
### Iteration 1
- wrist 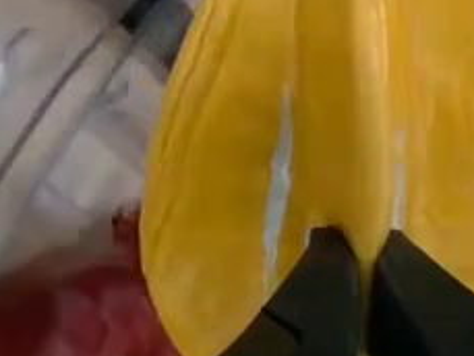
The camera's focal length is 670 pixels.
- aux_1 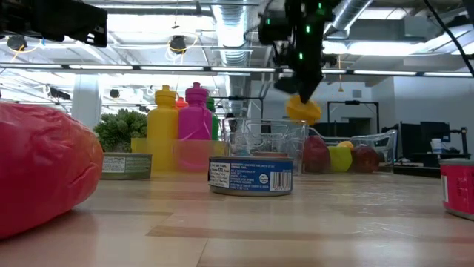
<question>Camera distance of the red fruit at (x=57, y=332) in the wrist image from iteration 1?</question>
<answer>0.178 m or so.</answer>
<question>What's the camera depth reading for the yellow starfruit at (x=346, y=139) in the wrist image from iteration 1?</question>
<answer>Its depth is about 0.104 m.</answer>

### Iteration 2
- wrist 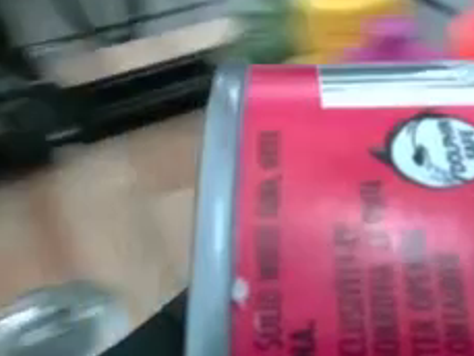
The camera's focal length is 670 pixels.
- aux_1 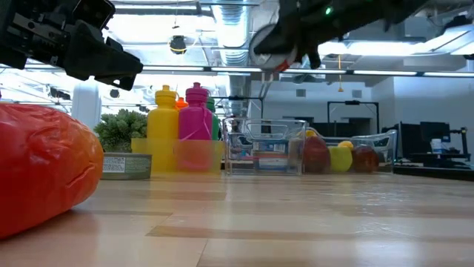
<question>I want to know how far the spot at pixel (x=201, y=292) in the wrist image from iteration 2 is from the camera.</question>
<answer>The spot at pixel (x=201, y=292) in the wrist image from iteration 2 sits about 0.063 m away.</answer>
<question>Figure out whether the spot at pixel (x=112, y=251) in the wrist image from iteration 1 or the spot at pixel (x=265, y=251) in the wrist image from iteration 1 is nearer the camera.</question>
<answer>The spot at pixel (x=265, y=251) in the wrist image from iteration 1, by the look of it.</answer>
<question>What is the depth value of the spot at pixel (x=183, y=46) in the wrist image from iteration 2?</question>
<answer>Roughly 0.688 m from the viewpoint.</answer>
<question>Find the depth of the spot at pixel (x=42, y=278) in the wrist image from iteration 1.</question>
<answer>Estimated at 0.190 m.</answer>
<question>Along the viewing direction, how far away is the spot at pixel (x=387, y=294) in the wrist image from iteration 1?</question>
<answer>The spot at pixel (x=387, y=294) in the wrist image from iteration 1 sits about 0.082 m away.</answer>
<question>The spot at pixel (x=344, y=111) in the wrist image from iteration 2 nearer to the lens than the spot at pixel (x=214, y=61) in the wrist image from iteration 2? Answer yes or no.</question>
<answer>yes</answer>
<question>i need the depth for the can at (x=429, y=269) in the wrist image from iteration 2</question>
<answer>Estimated at 0.061 m.</answer>
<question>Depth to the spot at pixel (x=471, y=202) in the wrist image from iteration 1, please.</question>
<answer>That's 0.122 m.</answer>
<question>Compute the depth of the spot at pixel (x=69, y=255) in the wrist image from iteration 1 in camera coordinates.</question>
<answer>Looks like 0.270 m.</answer>
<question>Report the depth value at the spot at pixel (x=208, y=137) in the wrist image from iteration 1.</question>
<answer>Roughly 0.119 m.</answer>
